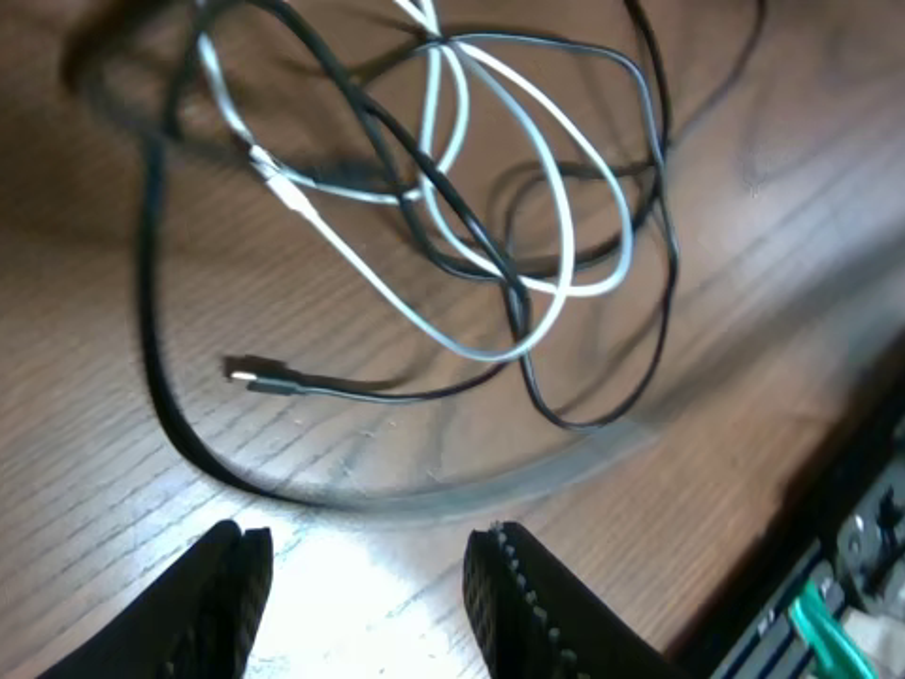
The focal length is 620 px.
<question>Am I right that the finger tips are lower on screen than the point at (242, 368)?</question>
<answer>yes</answer>
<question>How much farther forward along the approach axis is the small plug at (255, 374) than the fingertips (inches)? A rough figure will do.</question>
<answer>5 inches</answer>
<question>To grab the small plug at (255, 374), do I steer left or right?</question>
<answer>left</answer>
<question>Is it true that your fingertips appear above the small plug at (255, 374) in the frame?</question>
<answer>no</answer>
